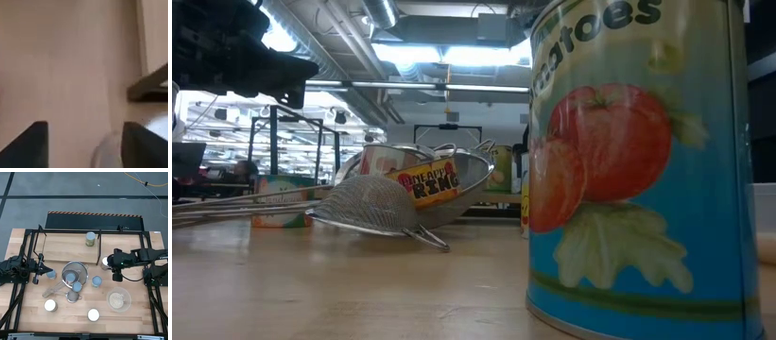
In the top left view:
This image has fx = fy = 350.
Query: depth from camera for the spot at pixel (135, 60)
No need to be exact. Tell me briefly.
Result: Roughly 0.31 metres from the viewpoint.
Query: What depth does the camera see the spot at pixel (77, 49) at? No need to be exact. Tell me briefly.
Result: Somewhere near 0.30 metres.
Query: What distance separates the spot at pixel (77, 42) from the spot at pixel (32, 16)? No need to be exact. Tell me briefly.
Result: About 0.05 metres, straight-line.
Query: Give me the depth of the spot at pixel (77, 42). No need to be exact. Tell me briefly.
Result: Estimated at 0.30 metres.
